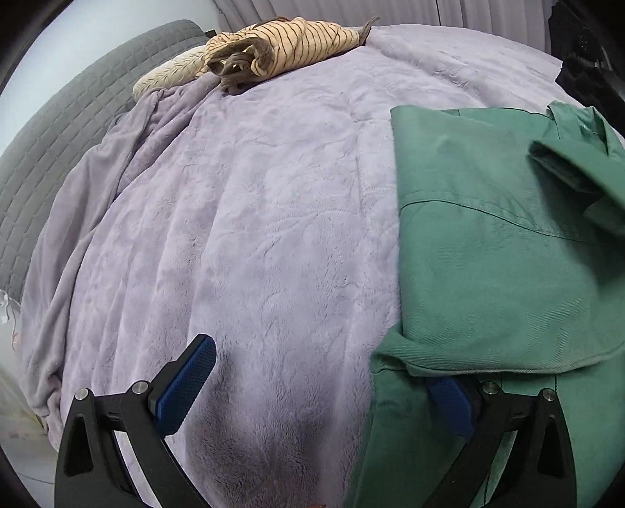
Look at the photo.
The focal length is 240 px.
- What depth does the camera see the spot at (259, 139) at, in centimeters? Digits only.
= 29.6
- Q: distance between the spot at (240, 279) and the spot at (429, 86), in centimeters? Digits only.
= 33.9
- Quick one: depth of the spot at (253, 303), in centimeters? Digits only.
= 16.0
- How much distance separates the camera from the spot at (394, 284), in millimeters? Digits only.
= 139
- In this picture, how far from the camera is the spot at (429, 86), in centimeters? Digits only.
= 23.5
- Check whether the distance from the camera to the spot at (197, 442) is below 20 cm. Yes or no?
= yes
